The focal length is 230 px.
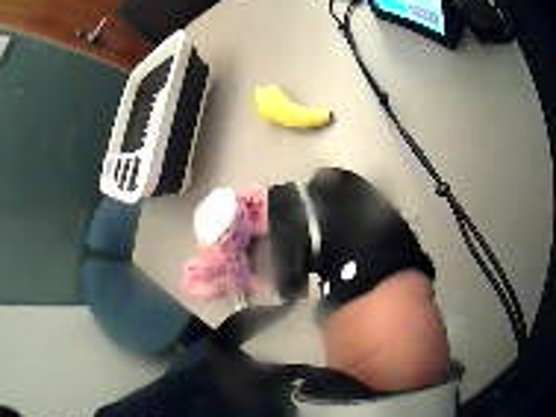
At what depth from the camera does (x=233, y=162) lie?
1.253 ft

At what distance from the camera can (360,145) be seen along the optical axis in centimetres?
28.3

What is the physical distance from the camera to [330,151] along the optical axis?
0.986 ft

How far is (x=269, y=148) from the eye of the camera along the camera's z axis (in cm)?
35.0

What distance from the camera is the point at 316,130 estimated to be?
316 millimetres

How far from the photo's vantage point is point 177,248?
425 millimetres

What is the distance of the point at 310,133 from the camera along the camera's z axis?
32.0 centimetres
